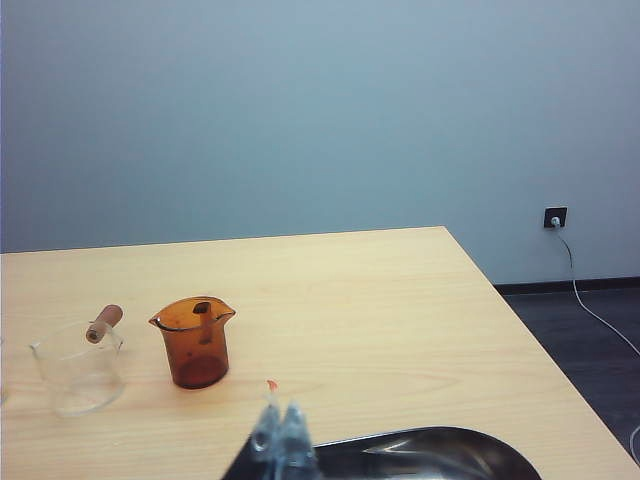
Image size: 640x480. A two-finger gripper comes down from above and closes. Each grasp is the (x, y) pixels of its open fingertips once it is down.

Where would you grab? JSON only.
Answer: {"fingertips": [[31, 373], [136, 350]]}

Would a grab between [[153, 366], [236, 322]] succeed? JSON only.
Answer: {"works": true}

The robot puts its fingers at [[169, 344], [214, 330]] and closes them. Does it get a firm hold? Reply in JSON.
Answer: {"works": false, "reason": "too_narrow"}

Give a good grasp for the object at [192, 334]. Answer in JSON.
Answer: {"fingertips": [[143, 354], [246, 329]]}

